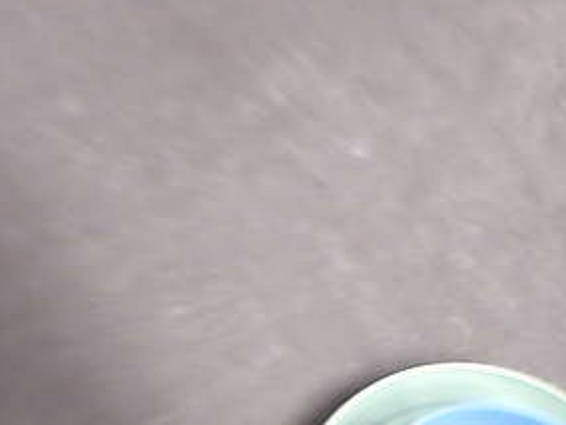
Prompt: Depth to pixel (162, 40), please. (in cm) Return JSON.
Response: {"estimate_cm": 61.6}

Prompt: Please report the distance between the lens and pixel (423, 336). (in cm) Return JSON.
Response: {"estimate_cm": 51.0}

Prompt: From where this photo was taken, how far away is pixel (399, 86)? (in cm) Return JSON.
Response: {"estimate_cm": 62.4}

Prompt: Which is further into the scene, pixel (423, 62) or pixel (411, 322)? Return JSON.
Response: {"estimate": "pixel (423, 62)"}

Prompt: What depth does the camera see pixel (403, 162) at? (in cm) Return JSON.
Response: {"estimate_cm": 58.4}

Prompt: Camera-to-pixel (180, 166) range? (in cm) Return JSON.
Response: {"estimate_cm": 55.7}

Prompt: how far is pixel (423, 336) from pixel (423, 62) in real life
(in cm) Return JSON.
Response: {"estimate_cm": 21.9}

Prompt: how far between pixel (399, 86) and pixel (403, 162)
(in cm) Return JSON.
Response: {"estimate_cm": 6.6}

